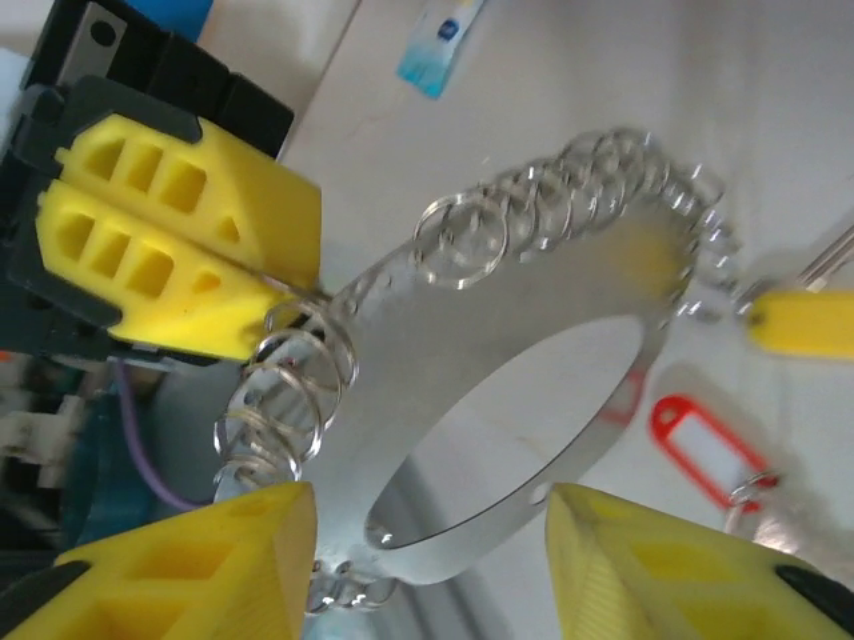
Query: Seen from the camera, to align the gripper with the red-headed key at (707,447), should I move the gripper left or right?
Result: right
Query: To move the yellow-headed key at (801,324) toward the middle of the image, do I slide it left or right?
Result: left
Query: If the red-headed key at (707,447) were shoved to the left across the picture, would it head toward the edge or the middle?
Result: the middle
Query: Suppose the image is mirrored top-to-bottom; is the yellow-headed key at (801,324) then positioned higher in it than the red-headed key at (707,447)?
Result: no
